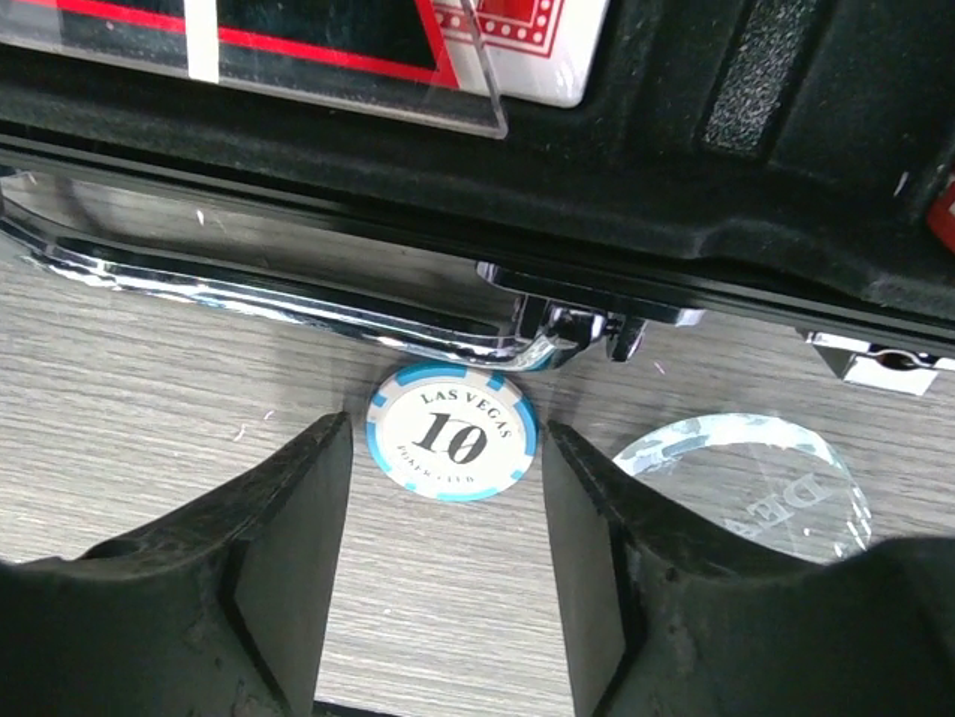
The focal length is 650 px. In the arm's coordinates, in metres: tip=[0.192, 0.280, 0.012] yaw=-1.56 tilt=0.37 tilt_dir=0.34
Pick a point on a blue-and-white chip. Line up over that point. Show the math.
Blue-and-white chip: pixel (449, 428)
Where the gripper would land: (443, 428)
Gap right in the picture ≈ 0.001 m
Gap up in the picture ≈ 0.000 m
Picture right, in the arm's axes = (cos(yaw), sin(yaw)) = (cos(-1.56), sin(-1.56)) = (0.011, -1.000)
Picture up, in the arm's axes = (-sin(yaw), cos(yaw)) = (1.000, 0.011)
Move = gap right · picture right + gap up · picture up = 0.001 · (0.011, -1.000) + 0.000 · (1.000, 0.011) = (0.000, -0.001) m
Goal = tip + move = (0.192, 0.280) + (0.000, -0.001) = (0.192, 0.279) m
Distance to move = √(0.000² + (-0.001)²) = 0.001 m
Lined up already (within 0.02 m)? 0.001 < 0.02, so yes
